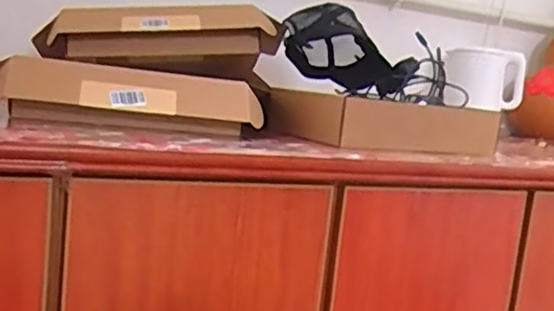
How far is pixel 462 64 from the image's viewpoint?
1.51 m

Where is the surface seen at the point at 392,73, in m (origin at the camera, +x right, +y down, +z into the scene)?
(0.214, -0.152, 1.171)

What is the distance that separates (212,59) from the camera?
1.18 metres

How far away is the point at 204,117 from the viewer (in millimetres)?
951

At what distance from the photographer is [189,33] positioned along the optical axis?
3.637 feet

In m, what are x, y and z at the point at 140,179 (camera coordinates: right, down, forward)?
(-0.173, 0.030, 0.798)

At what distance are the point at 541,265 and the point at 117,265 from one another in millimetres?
732

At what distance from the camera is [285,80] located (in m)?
1.20

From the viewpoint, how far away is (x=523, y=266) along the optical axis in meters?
1.08

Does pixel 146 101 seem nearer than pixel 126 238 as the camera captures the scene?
No

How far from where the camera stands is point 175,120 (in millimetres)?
942

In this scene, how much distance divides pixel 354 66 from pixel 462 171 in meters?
0.34

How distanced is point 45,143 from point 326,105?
1.666 ft

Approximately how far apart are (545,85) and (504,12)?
220 millimetres

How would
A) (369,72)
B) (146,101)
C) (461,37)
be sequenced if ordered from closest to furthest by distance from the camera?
(146,101) < (369,72) < (461,37)

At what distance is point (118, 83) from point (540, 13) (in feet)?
4.03

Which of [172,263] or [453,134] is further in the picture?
[453,134]

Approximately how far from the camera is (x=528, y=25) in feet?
5.27

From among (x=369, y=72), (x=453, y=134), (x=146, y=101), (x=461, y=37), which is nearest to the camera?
(x=146, y=101)

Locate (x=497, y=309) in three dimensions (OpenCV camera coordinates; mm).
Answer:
(365, 256, 1035)

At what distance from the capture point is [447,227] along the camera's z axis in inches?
39.05

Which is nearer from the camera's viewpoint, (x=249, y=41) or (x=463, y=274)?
(x=463, y=274)

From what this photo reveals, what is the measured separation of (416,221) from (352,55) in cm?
38.7
